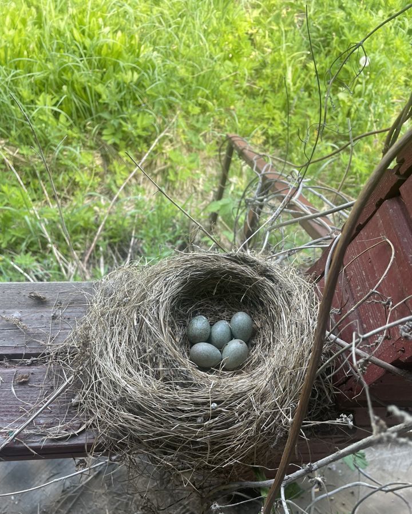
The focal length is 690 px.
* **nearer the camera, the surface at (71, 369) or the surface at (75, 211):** surface at (71, 369)
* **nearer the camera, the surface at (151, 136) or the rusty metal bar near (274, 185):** rusty metal bar near (274, 185)
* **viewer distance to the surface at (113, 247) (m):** 1.5
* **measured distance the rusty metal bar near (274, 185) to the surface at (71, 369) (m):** 0.5
